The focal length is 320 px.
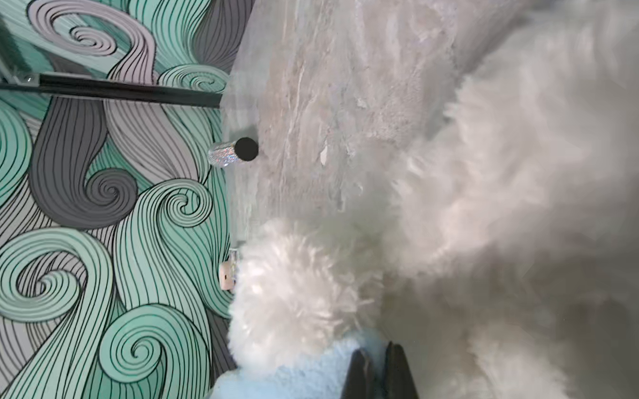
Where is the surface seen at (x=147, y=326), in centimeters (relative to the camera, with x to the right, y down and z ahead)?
(-35.6, 25.1, 79.6)

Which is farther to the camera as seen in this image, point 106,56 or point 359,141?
point 106,56

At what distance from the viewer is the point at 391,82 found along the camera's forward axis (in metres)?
0.227

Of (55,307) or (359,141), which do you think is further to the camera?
(55,307)

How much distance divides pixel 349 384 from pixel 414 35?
7.72 inches

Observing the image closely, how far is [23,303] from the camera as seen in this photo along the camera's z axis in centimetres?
73.3

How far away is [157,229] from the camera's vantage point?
0.836 m

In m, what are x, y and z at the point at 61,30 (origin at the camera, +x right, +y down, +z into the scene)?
(-0.461, -0.294, 0.675)

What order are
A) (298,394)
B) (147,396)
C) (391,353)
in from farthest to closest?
(147,396) → (298,394) → (391,353)

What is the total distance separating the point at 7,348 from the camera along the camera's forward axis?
71.3 cm

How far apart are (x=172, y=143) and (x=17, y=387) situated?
504mm

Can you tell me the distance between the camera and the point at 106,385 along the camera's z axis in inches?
29.67

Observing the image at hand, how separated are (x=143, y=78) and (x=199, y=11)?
0.278m

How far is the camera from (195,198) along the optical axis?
2.881 ft

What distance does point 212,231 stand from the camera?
2.878 ft

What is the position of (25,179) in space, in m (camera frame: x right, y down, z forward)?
(-0.573, -0.043, 0.769)

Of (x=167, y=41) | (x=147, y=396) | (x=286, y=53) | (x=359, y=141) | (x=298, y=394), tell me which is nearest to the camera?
(x=298, y=394)

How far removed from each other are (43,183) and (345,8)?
0.769 m

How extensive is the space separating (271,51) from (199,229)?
51.6 centimetres

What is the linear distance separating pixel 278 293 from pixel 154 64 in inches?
32.26

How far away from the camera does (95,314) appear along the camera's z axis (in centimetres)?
76.8

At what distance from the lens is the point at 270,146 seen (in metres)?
0.506
